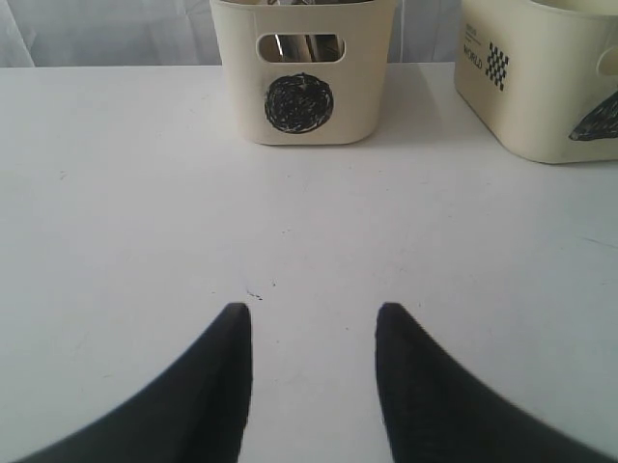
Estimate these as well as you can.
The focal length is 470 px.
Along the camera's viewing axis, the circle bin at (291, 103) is 0.460 meters out.
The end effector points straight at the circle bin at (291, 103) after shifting 0.018 meters to the left and 0.007 meters up.
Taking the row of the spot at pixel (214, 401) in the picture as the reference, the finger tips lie above it.
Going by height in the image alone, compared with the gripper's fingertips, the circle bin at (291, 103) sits higher.
